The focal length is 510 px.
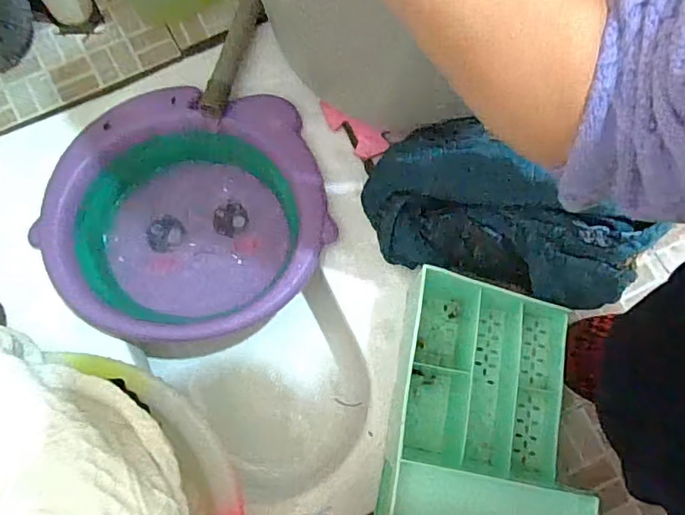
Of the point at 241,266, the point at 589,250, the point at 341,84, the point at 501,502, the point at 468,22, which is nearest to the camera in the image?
the point at 468,22

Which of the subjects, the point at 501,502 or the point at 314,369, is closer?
the point at 501,502

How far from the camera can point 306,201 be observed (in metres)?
0.565

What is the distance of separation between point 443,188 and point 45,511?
41.3 cm

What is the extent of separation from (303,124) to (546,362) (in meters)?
0.386

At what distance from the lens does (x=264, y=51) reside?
2.068 feet

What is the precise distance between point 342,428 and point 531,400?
0.217m

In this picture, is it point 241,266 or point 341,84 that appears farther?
point 241,266

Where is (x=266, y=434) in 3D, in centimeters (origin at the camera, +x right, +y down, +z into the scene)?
(-8.7, 20.3, 59.1)

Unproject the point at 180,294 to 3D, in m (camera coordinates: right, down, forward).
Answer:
(-0.192, 0.044, 0.610)

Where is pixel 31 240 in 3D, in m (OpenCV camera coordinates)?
(-0.343, -0.019, 0.567)

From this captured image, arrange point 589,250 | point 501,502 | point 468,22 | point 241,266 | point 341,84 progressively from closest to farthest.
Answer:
point 468,22 < point 501,502 < point 589,250 < point 341,84 < point 241,266

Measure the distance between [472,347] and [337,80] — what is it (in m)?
0.325

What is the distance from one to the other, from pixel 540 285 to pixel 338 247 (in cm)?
21.6

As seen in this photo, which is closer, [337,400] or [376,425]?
[376,425]

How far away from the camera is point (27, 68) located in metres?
0.614

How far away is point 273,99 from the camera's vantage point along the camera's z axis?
60.9 centimetres

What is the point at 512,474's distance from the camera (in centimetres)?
52.3

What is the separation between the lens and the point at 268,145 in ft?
1.935

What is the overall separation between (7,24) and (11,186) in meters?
0.182

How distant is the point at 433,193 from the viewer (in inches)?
20.54

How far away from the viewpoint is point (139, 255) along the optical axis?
2.039 feet

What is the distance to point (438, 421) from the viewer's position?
534 millimetres
